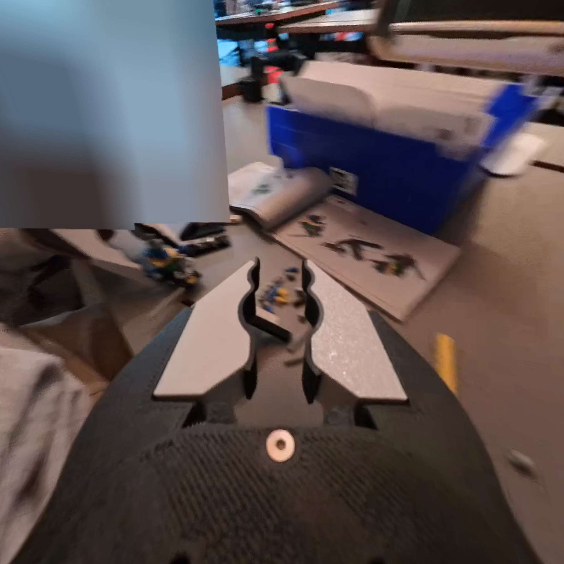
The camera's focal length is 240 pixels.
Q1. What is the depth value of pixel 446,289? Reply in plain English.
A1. The camera sees pixel 446,289 at a depth of 24 centimeters.

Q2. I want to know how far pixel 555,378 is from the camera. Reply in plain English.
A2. The camera's distance to pixel 555,378 comes out to 18 centimeters.

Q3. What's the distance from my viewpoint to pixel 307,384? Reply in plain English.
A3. The range from the camera to pixel 307,384 is 18 centimeters.

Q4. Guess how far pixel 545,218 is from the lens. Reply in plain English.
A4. The distance between the lens and pixel 545,218 is 29 centimeters.

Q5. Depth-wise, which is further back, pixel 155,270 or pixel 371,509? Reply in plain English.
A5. As for pixel 155,270 and pixel 371,509, the farther away is pixel 155,270.

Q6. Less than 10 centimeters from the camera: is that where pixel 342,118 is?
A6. No

